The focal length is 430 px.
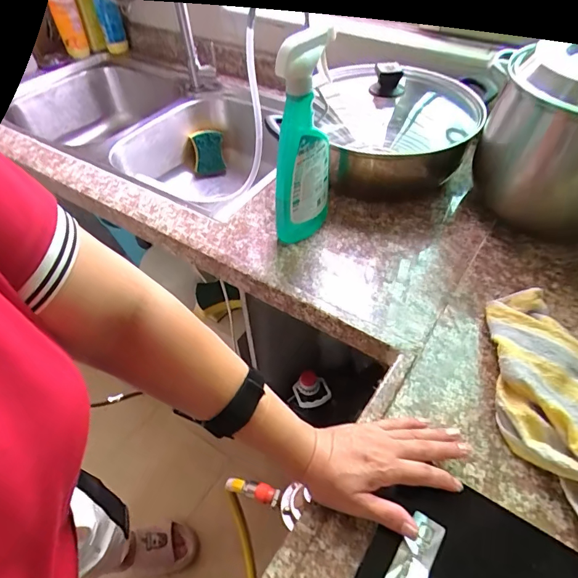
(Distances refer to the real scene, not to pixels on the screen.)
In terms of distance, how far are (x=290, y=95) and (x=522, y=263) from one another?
1.303 ft

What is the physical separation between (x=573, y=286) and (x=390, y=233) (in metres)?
0.256

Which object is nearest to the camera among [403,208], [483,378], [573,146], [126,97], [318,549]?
[318,549]

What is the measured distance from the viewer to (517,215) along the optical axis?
0.629 meters

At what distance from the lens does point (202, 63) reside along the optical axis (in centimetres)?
93.3

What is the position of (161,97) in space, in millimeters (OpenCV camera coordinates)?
(-311, -465, 1037)

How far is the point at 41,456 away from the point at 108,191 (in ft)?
1.963

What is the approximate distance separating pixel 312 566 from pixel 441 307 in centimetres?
33.3

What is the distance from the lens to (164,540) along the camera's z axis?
101.6 centimetres

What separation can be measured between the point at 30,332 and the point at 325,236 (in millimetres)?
471

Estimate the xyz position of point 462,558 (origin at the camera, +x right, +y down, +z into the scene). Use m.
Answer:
(0.147, 0.229, 0.362)

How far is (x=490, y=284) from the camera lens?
22.77 inches

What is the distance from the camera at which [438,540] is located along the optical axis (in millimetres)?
371

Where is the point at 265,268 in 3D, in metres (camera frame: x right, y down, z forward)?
(-0.032, -0.029, 0.598)

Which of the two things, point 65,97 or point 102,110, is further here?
point 102,110

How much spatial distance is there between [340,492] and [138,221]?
1.619 feet

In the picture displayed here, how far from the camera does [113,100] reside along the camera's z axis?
43.79 inches

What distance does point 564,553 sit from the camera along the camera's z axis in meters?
0.363

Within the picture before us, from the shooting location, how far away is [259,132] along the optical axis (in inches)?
30.36

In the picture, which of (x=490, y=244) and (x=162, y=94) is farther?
(x=162, y=94)

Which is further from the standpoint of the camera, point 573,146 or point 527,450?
point 573,146

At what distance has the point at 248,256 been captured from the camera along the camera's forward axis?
0.620 meters

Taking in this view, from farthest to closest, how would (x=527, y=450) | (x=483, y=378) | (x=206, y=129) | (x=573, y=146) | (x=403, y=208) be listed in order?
1. (x=206, y=129)
2. (x=403, y=208)
3. (x=573, y=146)
4. (x=483, y=378)
5. (x=527, y=450)
